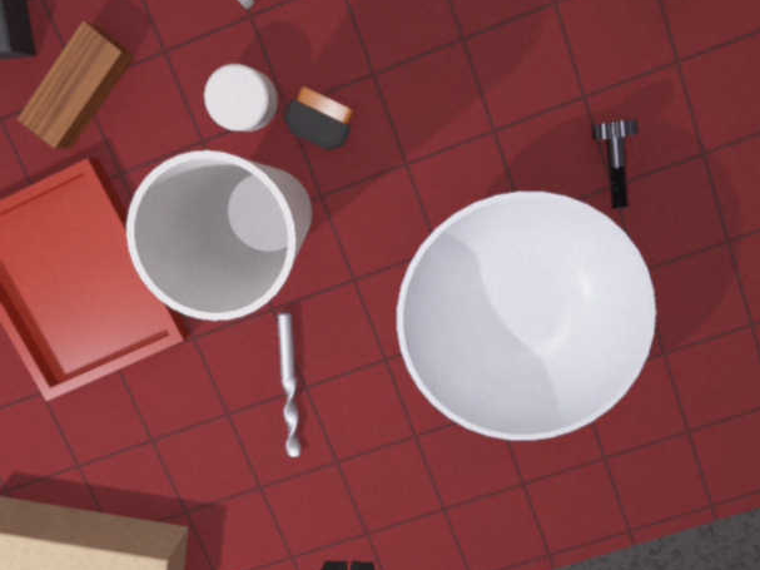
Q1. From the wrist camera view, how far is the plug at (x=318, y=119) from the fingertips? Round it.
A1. 27 centimeters

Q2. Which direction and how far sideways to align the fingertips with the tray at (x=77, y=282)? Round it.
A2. left by 18 centimeters

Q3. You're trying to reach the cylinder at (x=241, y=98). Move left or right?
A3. left

